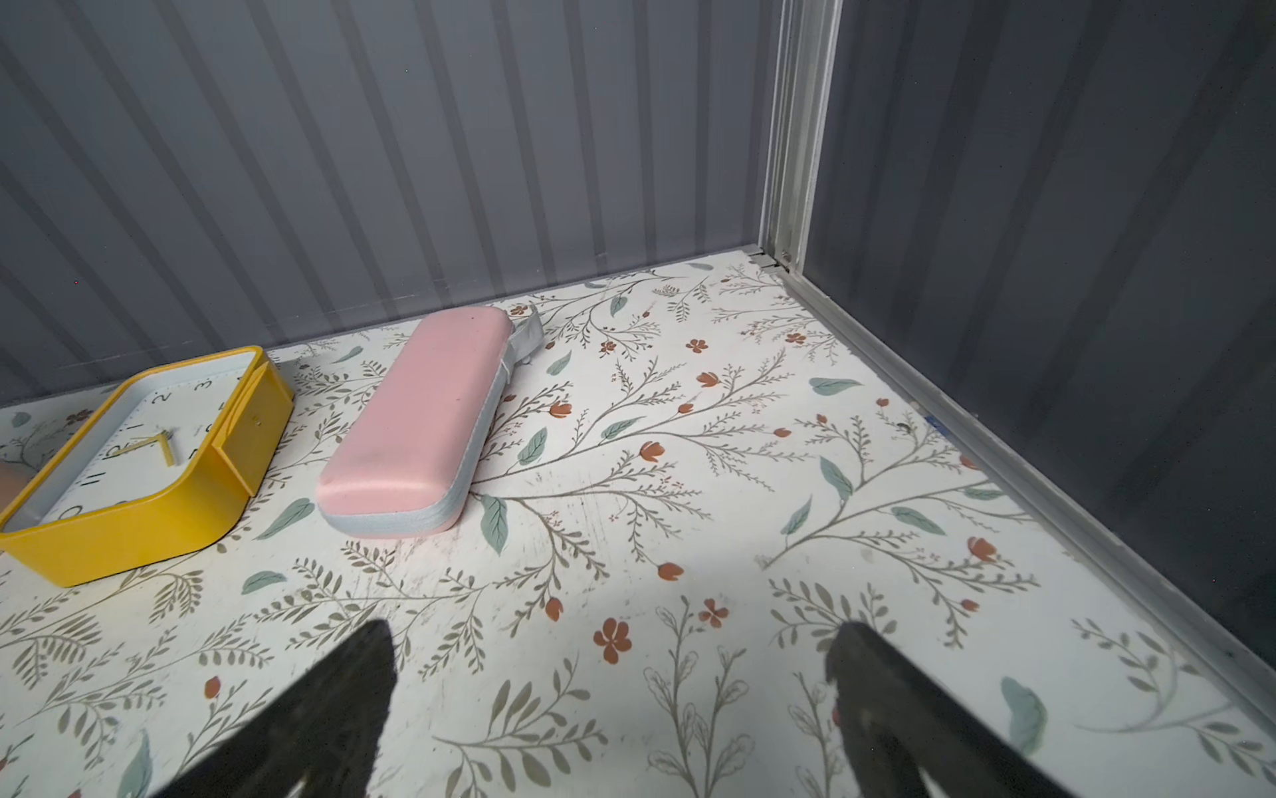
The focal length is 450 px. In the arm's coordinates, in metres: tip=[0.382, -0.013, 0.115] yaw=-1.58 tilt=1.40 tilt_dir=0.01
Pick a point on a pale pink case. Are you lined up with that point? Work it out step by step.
Pale pink case: at (396, 475)
Where the gripper would land, going straight down: below the image
Gap right in the image ≈ -0.120 m
Gap up in the image ≈ 0.112 m
Image right, in the arm's axes = (cos(yaw), sin(yaw)) = (cos(-1.58), sin(-1.58)) = (-0.009, -1.000)
Image up, in the arm's axes = (-sin(yaw), cos(yaw)) = (1.000, -0.009)
Move = gap right × image right + gap up × image up = -0.120 × (-0.009, -1.000) + 0.112 × (1.000, -0.009) = (0.113, 0.119) m
Goal = tip + move = (0.382, -0.013) + (0.113, 0.119) = (0.495, 0.106) m
Distance to move = √(0.113² + 0.119²) = 0.164 m
Lined up (within 0.02 m)? 0.164 ≥ 0.02, so no
